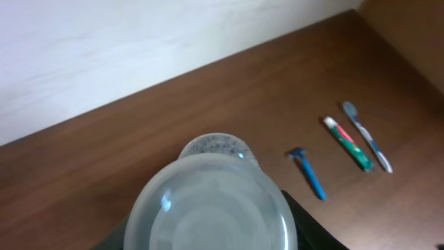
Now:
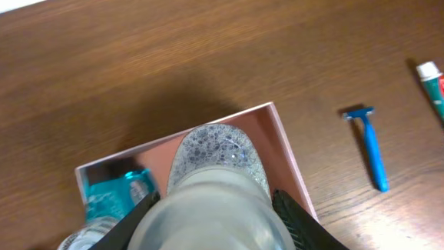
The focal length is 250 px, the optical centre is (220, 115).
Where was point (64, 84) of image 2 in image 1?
[108, 160]
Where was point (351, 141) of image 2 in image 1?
[297, 171]
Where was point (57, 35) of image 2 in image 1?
[101, 131]
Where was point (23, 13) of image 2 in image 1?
[78, 120]
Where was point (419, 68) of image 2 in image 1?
[324, 121]
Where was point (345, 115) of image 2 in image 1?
[289, 155]
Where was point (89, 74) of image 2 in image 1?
[124, 152]
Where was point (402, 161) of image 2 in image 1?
[330, 178]
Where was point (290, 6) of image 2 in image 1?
[243, 96]
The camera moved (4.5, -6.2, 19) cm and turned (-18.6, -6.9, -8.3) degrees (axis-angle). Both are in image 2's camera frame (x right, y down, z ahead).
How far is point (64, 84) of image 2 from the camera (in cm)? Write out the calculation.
In image 1: (108, 160)
Lens distortion: small
Without the rotation = (108, 160) rotated by (18.6, 6.9, 8.3) degrees = (143, 64)
Disparity in x = 143 - 64 = 79 px
Pixels from centre = 143 - 220 = -77 px
Depth = (focal length * move right - pixels from centre * move ahead) / disparity = (250 * 4.5 - (-77) * 19) / 79 = (1125 - (-1463)) / 79 = 2588 / 79 = 32.8 cm
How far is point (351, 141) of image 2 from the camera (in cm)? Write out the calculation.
In image 1: (297, 171)
Lens distortion: small
Without the rotation = (297, 171) rotated by (18.6, 6.9, 8.3) degrees = (326, 103)
Disparity in y = 103 - 141 = -38 px
Pixels from centre = 103 - 115 = -12 px
Depth = (focal length * move down - pixels from centre * move ahead) / disparity = (250 * (-6.2) - (-12) * 19) / (-38) = (-1550 - (-228)) / (-38) = -1322 / (-38) = 34.8 cm
